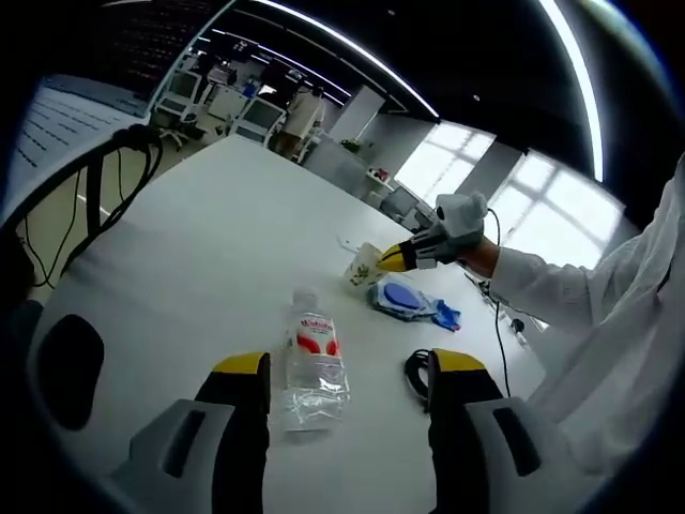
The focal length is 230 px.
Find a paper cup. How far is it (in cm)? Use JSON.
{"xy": [362, 273], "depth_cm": 39.8}
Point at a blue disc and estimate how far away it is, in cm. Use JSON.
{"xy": [398, 295], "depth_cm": 49.8}
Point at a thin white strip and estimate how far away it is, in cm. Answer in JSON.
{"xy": [408, 88], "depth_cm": 331.4}
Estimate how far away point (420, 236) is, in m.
0.38
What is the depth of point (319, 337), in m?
0.21
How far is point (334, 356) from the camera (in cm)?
20.4
